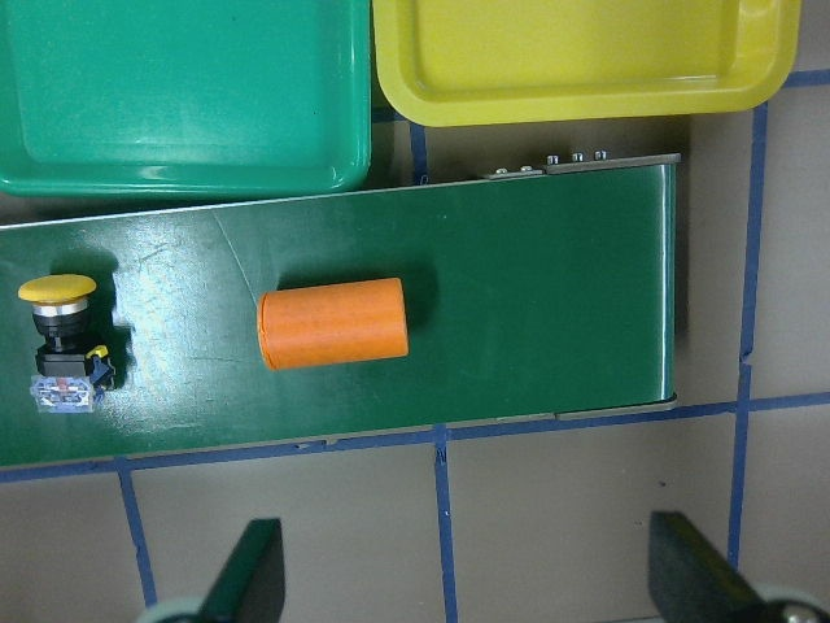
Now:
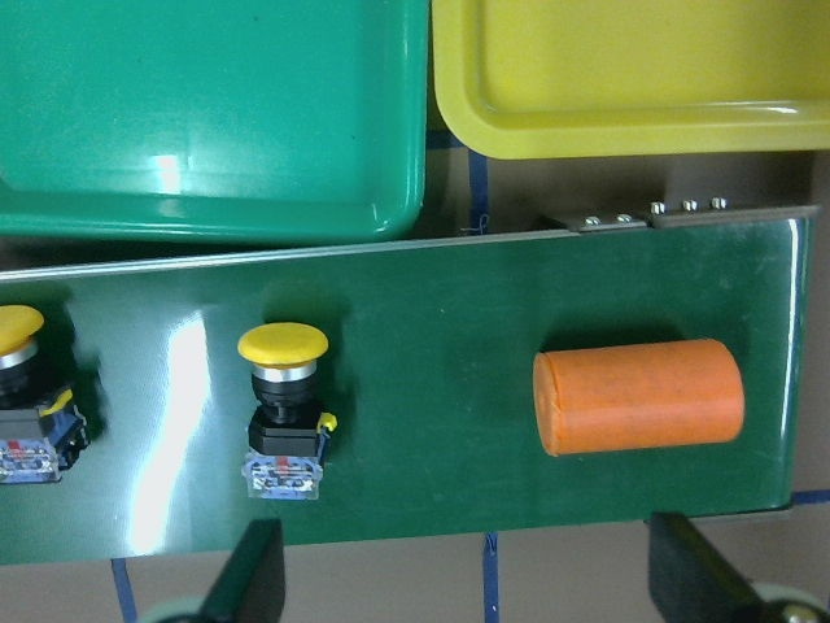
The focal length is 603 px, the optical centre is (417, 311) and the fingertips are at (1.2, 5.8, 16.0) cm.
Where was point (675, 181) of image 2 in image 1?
[579, 143]
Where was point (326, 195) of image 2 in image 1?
[293, 160]
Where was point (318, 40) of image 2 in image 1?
[285, 35]
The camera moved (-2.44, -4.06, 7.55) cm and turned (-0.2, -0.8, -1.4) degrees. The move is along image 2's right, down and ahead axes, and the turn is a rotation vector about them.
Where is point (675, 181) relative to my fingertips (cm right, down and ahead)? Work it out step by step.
Same point in image 1: (579, 143)
Lens distortion: small
Without the rotation = (579, 143) rotated by (0.2, 0.8, 1.4) degrees = (592, 144)
Disparity in x = 592 - 675 = -83 px
Pixels from centre = 592 - 417 = 175 px
Depth = (focal length × move right - pixels from centre × move ahead) / disparity = (603 × (-2.44) - 175 × 7.55) / (-83) = (-1471.32 - 1321.25) / (-83) = -2792.57 / (-83) = 33.6 cm
Right of the camera = (x - centre x) × depth / focal length = (675 - 417) × 33.6 / 603 = 14.4 cm
Down from the camera = (y - centre y) × depth / focal length = (181 - 311) × 33.6 / 603 = -7.2 cm
Offset = (right, down, depth) - fingertips = (14.4, -7.2, 33.6) - (1.2, 5.8, 16.0) = (13.2, -13.0, 17.6) cm
Between the fingers? no
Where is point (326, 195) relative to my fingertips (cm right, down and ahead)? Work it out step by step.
Same point in image 1: (293, 160)
Lens distortion: small
Without the rotation = (293, 160) rotated by (0.2, 0.8, 1.4) degrees = (305, 155)
Disparity in y = 155 - 195 = -40 px
Pixels from centre = 155 - 311 = -156 px
Depth = (focal length × move down - pixels from centre × move ahead) / disparity = (603 × (-4.06) - (-156) × 7.55) / (-40) = (-2448.18 - (-1177.8)) / (-40) = -1270.38 / (-40) = 31.8 cm
Right of the camera = (x - centre x) × depth / focal length = (326 - 417) × 31.8 / 603 = -4.8 cm
Down from the camera = (y - centre y) × depth / focal length = (195 - 311) × 31.8 / 603 = -6.1 cm
Offset = (right, down, depth) - fingertips = (-4.8, -6.1, 31.8) - (1.2, 5.8, 16.0) = (-6.0, -11.9, 15.8) cm
Between the fingers? no
